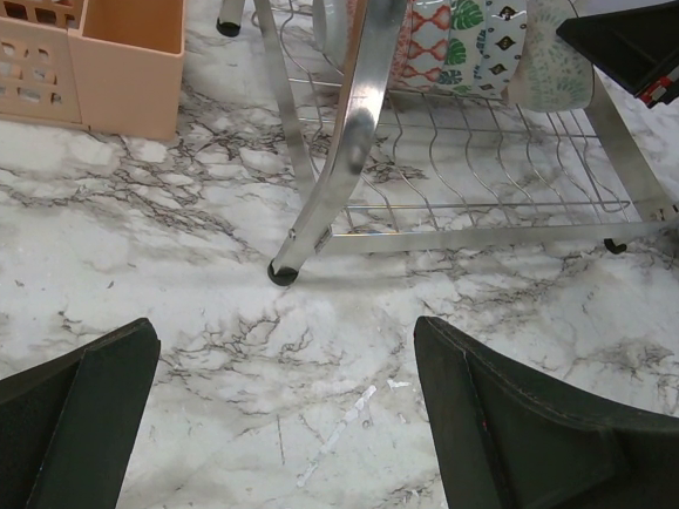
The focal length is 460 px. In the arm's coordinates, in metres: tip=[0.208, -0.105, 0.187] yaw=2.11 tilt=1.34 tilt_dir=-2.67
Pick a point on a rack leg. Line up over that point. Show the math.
Rack leg: pixel (382, 0)
Spot straight below the gripper: (217, 412)
Offset right in the picture ≈ 0.031 m
Offset up in the picture ≈ 0.134 m
Picture right, in the arm's axes = (cos(yaw), sin(yaw)) = (cos(2.11), sin(2.11)) = (-0.513, 0.858)
Picture up, in the arm's axes = (-sin(yaw), cos(yaw)) = (-0.858, -0.513)
Move = offset right × picture right + offset up × picture up = 0.031 × (-0.513, 0.858) + 0.134 × (-0.858, -0.513) = (-0.131, -0.042) m
Goal = tip + move = (0.208, -0.105) + (-0.131, -0.042) = (0.077, -0.147) m
Distance to move = √((-0.131)² + (-0.042)²) = 0.138 m
Already lined up (within 0.02 m)? 0.138 ≥ 0.02, so no
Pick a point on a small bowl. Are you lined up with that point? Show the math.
Small bowl: pixel (555, 79)
Spot straight below the gripper: (217, 412)
Offset right in the picture ≈ 0.259 m
Offset up in the picture ≈ 0.276 m
Picture right, in the arm's axes = (cos(yaw), sin(yaw)) = (cos(2.11), sin(2.11)) = (-0.513, 0.858)
Picture up, in the arm's axes = (-sin(yaw), cos(yaw)) = (-0.858, -0.513)
Move = offset right × picture right + offset up × picture up = 0.259 × (-0.513, 0.858) + 0.276 × (-0.858, -0.513) = (-0.370, 0.081) m
Goal = tip + move = (0.208, -0.105) + (-0.370, 0.081) = (-0.162, -0.024) m
Distance to move = √((-0.370)² + 0.081²) = 0.379 m
Lined up (within 0.02 m)? 0.379 ≥ 0.02, so no
